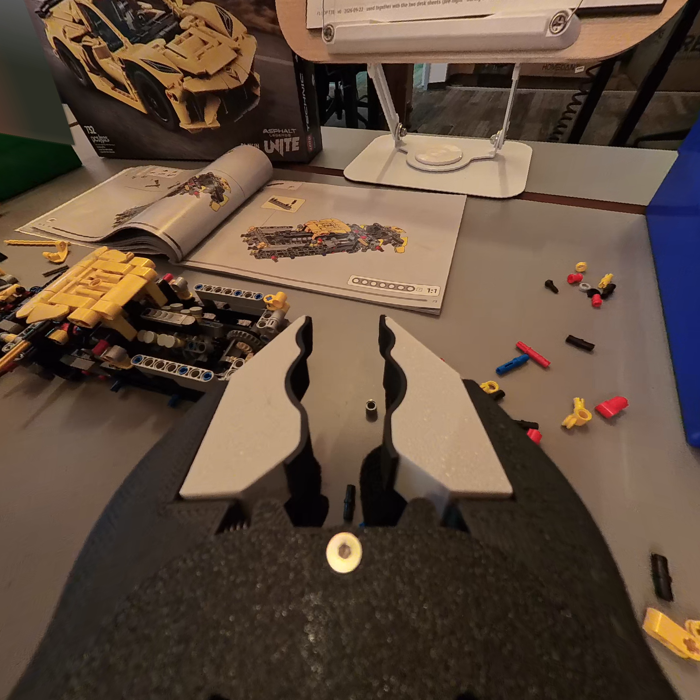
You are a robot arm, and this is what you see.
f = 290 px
The camera depth at the spot at (602, 238) is 27.4 cm.
Along the camera's viewing axis, the spot at (288, 458) is 6.9 cm out.
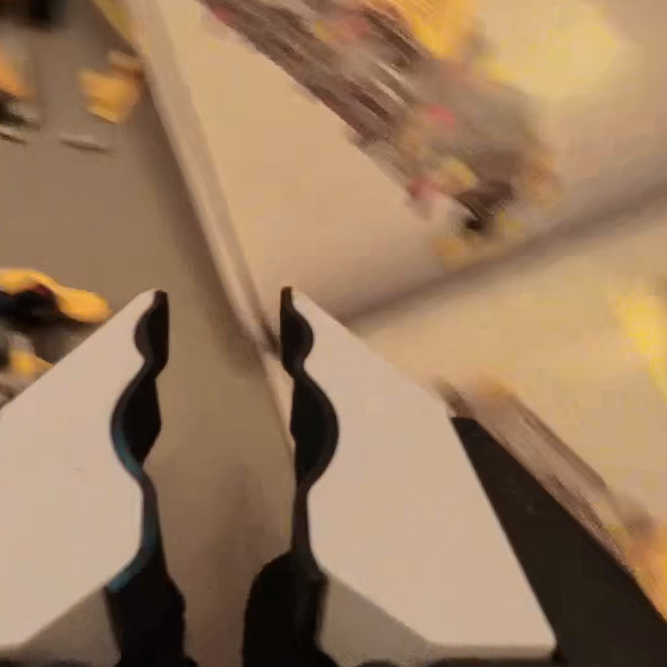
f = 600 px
The camera depth at the spot at (39, 490) is 7.5 cm.
Along the camera's viewing axis, the spot at (616, 244) is 22.5 cm out.
